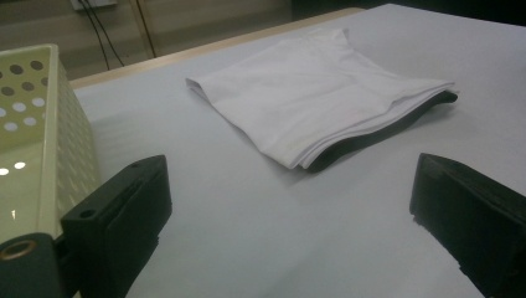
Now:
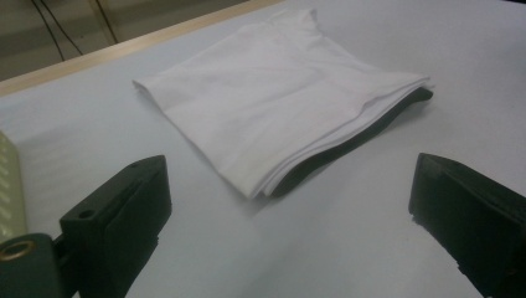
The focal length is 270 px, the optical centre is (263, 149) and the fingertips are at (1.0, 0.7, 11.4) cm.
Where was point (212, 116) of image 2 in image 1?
[255, 108]
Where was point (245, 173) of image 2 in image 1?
[284, 150]
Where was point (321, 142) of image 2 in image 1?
[354, 128]
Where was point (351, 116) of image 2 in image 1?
[380, 111]
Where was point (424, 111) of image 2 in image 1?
[449, 114]
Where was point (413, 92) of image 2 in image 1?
[439, 94]
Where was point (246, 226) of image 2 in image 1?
[284, 194]
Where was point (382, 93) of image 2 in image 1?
[409, 94]
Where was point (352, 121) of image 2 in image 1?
[382, 115]
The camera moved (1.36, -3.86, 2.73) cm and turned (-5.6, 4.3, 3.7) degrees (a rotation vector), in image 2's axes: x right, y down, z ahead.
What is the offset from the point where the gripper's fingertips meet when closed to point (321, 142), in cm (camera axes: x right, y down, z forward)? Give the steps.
Match in image 1: (354, 128)
Lens distortion: small
Without the rotation = (354, 128) rotated by (5.6, -4.3, -3.7) degrees = (331, 97)
Disparity in y = 97 - 142 = -45 px
Pixels from centre = 97 - 149 = -52 px
Depth = (focal length * move down - pixels from centre * move ahead) / disparity = (270 * (-3.86) - (-52) * 2.73) / (-45) = (-1042.2 - (-141.96)) / (-45) = -900.24 / (-45) = 20.0 cm
Right of the camera = (x - centre x) * depth / focal length = (321 - 263) * 20.0 / 270 = 4.3 cm
Down from the camera = (y - centre y) * depth / focal length = (142 - 149) * 20.0 / 270 = -0.5 cm
From the fingertips = (right, down, depth) - fingertips = (4.3, -0.5, 20.0) - (1.0, 0.7, 11.4) = (3.3, -1.2, 8.6) cm
Between the fingers? no
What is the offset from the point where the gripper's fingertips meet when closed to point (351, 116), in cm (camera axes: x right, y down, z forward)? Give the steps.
Match in image 1: (380, 111)
Lens distortion: small
Without the rotation = (380, 111) rotated by (5.6, -4.3, -3.7) degrees = (355, 78)
Disparity in y = 78 - 116 = -38 px
Pixels from centre = 78 - 149 = -71 px
Depth = (focal length * move down - pixels from centre * move ahead) / disparity = (270 * (-3.86) - (-71) * 2.73) / (-38) = (-1042.2 - (-193.83)) / (-38) = -848.37 / (-38) = 22.3 cm
Right of the camera = (x - centre x) * depth / focal length = (351 - 263) * 22.3 / 270 = 7.3 cm
Down from the camera = (y - centre y) * depth / focal length = (116 - 149) * 22.3 / 270 = -2.7 cm
From the fingertips = (right, down, depth) - fingertips = (7.3, -2.7, 22.3) - (1.0, 0.7, 11.4) = (6.3, -3.4, 10.9) cm
Between the fingers? no
